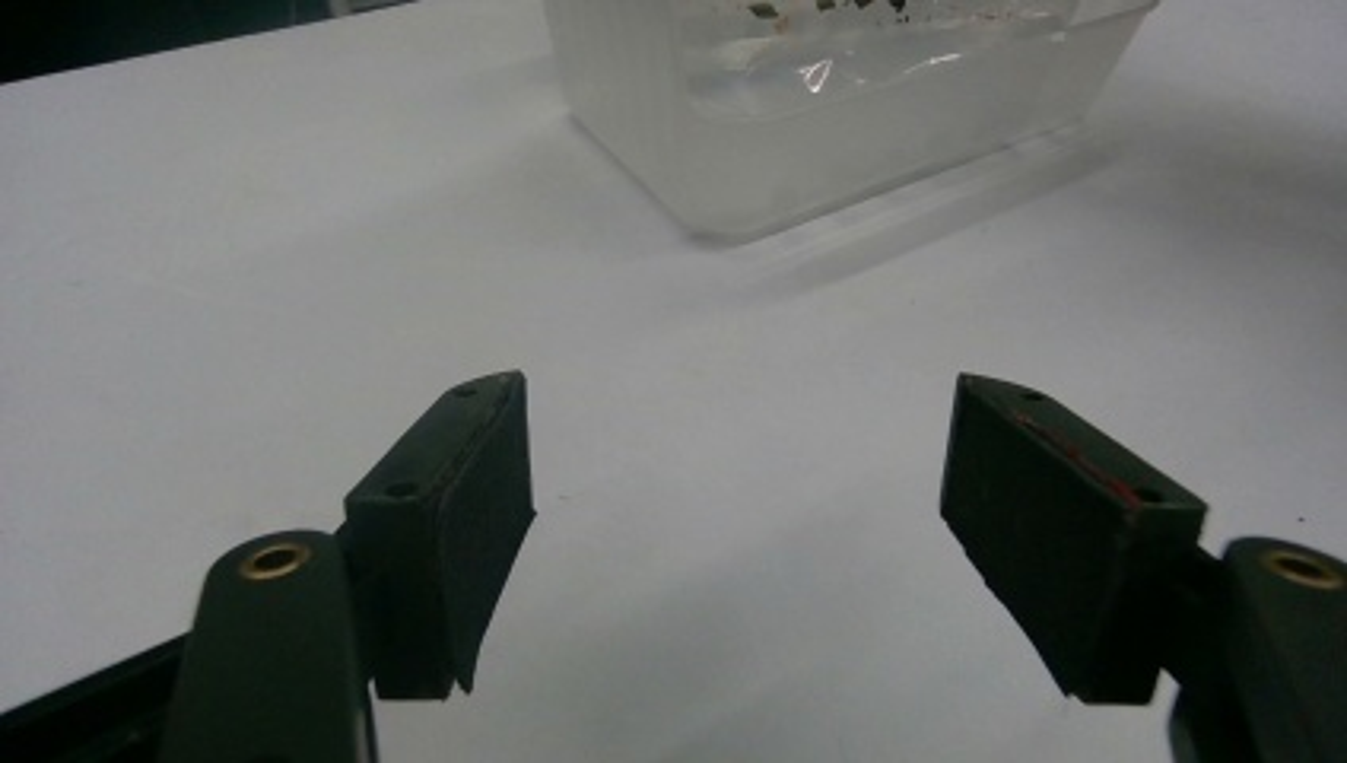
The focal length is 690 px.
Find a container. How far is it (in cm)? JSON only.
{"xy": [789, 119], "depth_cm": 21.1}
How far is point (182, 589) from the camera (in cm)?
15.6
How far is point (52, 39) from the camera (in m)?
1.39
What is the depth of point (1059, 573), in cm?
7.7
